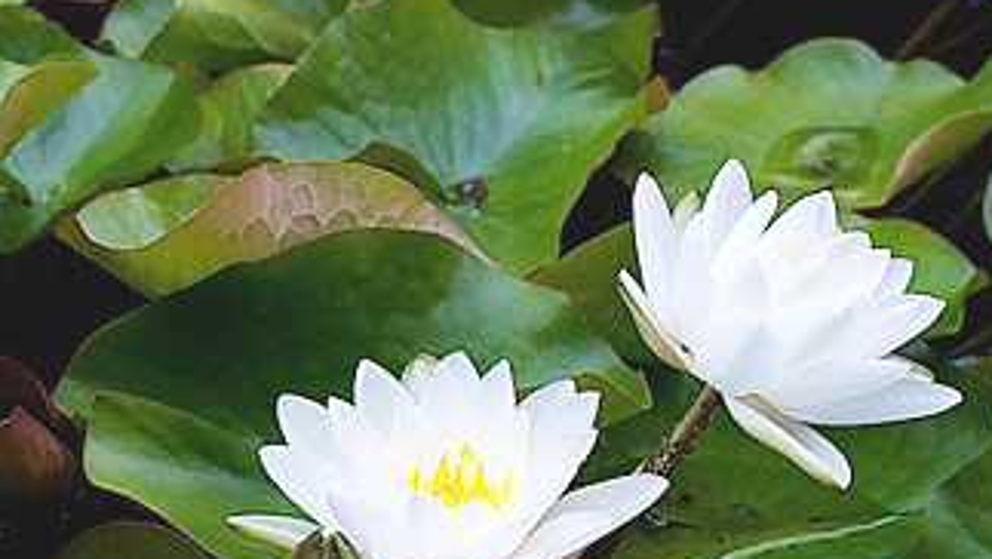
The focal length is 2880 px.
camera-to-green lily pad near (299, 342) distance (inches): 30.1
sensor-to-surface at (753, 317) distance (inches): 26.6
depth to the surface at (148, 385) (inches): 30.1
